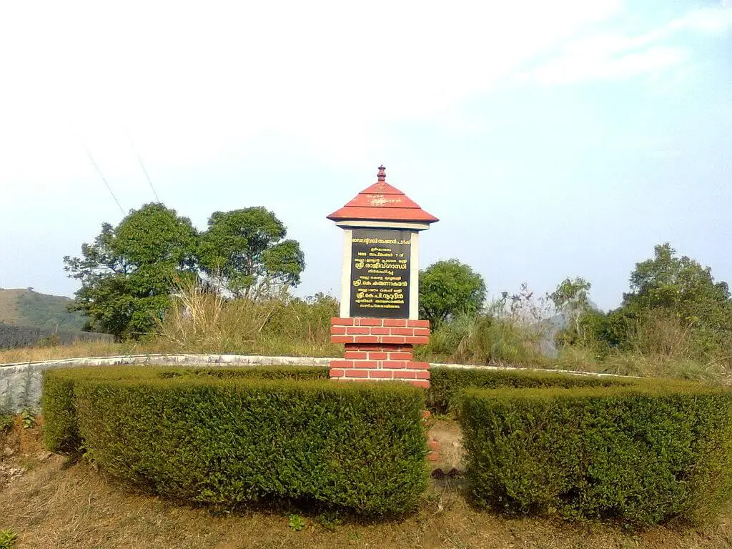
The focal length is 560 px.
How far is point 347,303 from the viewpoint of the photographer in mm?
5035

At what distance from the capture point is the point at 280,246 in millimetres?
27516

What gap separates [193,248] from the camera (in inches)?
1033

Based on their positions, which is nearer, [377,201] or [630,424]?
[630,424]

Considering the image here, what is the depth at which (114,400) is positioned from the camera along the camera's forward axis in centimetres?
429

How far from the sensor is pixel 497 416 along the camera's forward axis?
12.4 feet

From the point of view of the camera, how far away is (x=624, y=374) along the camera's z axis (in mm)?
9555

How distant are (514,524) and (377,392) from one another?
4.34 feet

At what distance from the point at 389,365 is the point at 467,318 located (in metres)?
5.91

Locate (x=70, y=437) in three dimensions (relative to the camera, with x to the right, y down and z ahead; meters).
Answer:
(-2.81, 1.55, 5.33)

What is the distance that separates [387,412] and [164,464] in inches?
64.9

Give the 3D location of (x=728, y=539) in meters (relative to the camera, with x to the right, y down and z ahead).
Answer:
(2.58, 1.89, 4.00)

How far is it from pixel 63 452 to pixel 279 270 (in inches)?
832

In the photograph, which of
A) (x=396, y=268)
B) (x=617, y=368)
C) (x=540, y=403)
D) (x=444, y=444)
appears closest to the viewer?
(x=540, y=403)

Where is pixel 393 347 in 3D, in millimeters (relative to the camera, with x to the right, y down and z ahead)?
(247, 657, 5027)

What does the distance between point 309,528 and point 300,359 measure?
5.20 metres

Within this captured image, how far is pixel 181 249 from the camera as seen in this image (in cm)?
2547

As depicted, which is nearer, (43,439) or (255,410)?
(255,410)

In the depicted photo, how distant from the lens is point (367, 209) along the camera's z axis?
511cm

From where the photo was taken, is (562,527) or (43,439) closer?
(562,527)

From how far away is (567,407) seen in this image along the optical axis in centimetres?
382

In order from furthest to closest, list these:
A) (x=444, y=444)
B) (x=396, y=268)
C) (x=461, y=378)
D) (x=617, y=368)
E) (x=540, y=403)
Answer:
(x=617, y=368), (x=461, y=378), (x=444, y=444), (x=396, y=268), (x=540, y=403)

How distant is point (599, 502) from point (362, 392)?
1.77m
